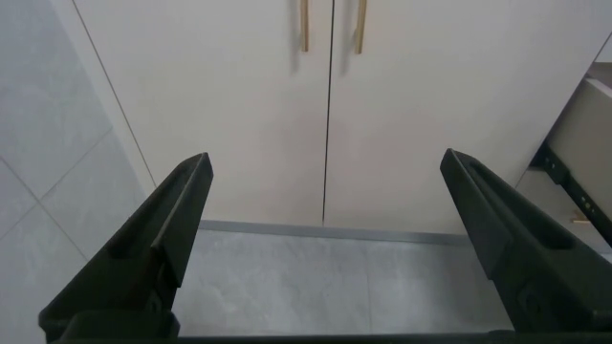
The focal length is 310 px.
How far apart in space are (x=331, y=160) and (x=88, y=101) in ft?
1.546

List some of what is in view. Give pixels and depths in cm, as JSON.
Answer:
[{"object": "grey floor tiles", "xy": [316, 277], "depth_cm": 80.8}]

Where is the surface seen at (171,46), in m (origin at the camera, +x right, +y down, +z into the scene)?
(-0.219, -0.219, 0.505)

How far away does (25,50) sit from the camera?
0.438m

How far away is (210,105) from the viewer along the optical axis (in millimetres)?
574

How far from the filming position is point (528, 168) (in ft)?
1.993

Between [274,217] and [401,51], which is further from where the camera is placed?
[274,217]

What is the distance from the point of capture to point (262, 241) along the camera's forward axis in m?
0.887

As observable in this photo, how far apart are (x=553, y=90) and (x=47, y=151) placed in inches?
32.47

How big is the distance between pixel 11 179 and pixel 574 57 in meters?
0.850

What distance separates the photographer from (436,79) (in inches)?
19.88

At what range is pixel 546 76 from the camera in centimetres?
48.3

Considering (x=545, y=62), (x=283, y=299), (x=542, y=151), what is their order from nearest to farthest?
(x=545, y=62)
(x=542, y=151)
(x=283, y=299)

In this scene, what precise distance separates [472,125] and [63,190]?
2.386 ft

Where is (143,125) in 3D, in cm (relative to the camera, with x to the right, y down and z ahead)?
(-32.3, -10.7, 61.8)

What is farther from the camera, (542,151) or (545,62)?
(542,151)

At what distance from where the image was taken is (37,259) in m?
0.479

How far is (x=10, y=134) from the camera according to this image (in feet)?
1.396
